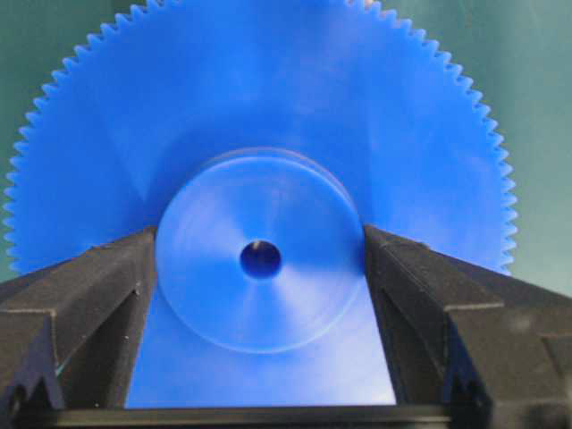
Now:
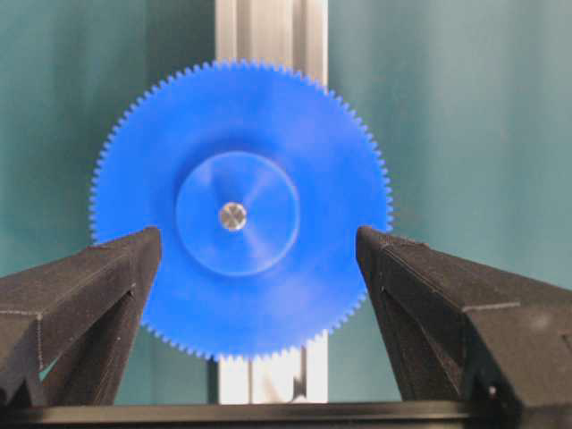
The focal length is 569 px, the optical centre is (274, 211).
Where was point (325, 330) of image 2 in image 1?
hidden
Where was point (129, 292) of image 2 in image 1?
on the gripper
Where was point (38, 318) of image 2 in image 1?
on the gripper
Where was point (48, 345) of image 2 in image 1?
on the gripper
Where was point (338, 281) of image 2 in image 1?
hidden
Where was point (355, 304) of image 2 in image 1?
hidden
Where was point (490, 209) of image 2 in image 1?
out of view
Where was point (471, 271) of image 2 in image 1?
on the gripper
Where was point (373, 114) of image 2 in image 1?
[458, 37]
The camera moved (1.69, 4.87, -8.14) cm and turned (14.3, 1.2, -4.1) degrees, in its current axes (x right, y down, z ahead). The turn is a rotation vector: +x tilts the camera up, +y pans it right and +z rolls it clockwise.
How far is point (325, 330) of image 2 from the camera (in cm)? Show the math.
Same point in image 1: hidden, so can't triangulate
Estimated depth: about 28.0 cm
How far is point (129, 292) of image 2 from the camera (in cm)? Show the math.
Same point in image 1: it moves with the camera, so can't triangulate
Estimated depth: about 14.2 cm
